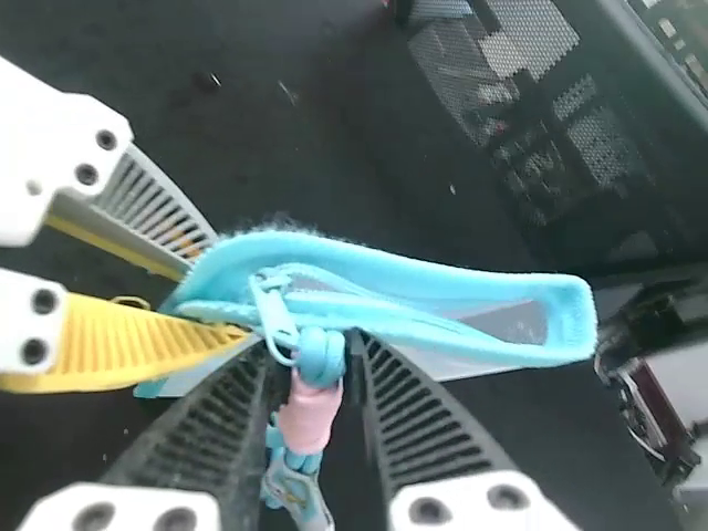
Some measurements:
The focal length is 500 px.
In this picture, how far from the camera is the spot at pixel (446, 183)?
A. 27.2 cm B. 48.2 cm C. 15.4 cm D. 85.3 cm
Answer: B
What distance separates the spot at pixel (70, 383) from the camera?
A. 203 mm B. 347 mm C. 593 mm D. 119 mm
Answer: D
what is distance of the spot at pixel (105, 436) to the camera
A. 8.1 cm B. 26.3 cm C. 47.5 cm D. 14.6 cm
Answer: B
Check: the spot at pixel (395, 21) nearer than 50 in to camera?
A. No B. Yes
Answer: B
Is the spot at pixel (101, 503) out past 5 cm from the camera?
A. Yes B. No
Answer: A
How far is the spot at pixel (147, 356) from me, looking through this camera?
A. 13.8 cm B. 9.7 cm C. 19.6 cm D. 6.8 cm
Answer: A
